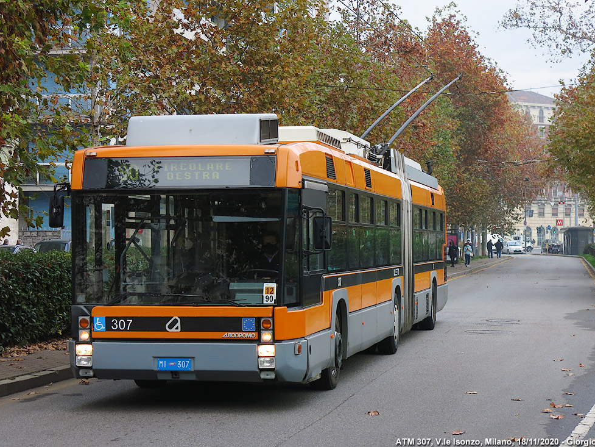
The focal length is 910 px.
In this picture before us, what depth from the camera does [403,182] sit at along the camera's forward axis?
52.1 ft

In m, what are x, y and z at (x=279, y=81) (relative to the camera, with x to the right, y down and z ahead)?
(-0.42, -3.35, 21.42)

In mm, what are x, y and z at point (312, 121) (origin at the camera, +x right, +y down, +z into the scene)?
(452, -3039, 26942)

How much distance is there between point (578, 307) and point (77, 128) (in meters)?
15.9

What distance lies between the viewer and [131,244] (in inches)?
364

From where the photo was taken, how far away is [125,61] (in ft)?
49.1

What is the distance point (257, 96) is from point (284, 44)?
178cm

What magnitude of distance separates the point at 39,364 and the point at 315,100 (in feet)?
59.0

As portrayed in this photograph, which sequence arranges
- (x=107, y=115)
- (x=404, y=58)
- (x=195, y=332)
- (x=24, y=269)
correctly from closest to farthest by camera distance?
(x=195, y=332) < (x=24, y=269) < (x=107, y=115) < (x=404, y=58)

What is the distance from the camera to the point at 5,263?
13.0 metres

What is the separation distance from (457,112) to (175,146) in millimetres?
45970

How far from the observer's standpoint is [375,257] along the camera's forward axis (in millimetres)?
13150

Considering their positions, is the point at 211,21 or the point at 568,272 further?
the point at 568,272

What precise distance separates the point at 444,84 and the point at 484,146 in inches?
221

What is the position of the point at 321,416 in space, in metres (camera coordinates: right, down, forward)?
(0.23, 1.89, 8.91)

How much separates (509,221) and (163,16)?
201ft

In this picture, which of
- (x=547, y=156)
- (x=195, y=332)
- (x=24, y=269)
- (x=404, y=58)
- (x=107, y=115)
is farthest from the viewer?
(x=547, y=156)

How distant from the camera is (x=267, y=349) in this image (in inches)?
351

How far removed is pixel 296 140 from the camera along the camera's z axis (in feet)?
35.9

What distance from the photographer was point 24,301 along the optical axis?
1324 centimetres

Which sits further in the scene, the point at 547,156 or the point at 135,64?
the point at 547,156

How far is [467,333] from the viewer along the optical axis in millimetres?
17401

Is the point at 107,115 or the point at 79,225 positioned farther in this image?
the point at 107,115
